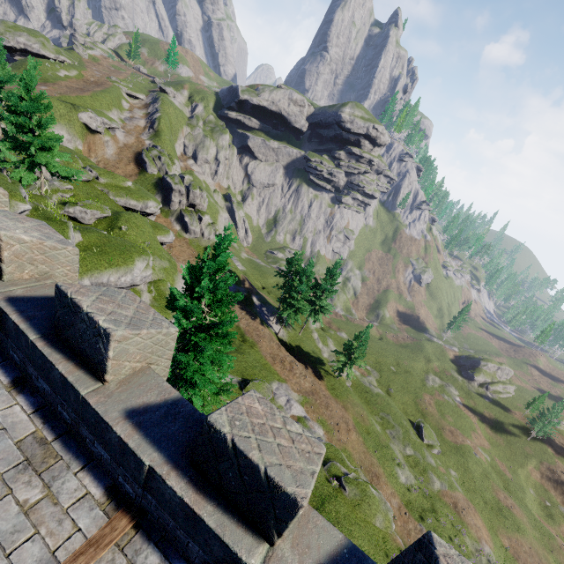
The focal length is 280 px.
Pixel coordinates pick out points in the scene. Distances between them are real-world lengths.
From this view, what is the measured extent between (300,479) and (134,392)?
2636mm

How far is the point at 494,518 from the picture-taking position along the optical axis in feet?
121

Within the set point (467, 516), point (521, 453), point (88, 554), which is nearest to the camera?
point (88, 554)

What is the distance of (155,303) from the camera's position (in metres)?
24.7

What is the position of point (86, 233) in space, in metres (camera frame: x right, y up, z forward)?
(-14.62, 3.60, 21.12)

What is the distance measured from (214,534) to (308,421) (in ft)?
96.8

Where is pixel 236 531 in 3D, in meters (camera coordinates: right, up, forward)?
(-0.50, -2.77, 3.13)

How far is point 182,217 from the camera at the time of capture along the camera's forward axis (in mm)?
47031

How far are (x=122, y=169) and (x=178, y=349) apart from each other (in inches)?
1865

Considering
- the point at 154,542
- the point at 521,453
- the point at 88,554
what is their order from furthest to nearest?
the point at 521,453, the point at 154,542, the point at 88,554

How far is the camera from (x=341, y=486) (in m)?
22.6

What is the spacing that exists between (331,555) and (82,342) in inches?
166

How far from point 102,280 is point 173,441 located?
63.1ft

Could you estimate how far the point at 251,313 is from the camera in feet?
140

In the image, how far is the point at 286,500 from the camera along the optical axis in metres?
2.83

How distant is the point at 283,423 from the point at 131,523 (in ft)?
7.52

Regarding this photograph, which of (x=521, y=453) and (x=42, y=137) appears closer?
(x=42, y=137)

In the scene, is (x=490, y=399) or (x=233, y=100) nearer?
(x=490, y=399)

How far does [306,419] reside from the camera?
97.8ft

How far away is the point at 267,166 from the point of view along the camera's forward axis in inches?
3120

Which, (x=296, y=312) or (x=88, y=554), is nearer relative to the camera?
(x=88, y=554)

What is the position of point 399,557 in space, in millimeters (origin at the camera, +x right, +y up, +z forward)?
(1550, -3628, 3715)

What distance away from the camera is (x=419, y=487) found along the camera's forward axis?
32000 mm
